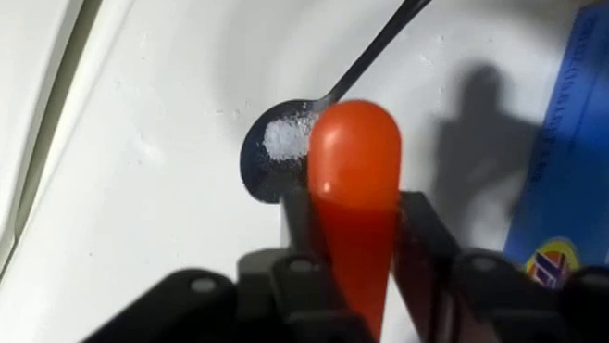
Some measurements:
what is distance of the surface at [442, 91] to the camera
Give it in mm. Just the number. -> 332
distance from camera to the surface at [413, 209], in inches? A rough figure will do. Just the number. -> 6
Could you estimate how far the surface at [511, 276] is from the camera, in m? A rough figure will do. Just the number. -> 0.13
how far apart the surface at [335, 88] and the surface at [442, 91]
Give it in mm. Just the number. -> 52
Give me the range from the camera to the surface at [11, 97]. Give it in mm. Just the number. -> 311
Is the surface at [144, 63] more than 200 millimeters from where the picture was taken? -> yes
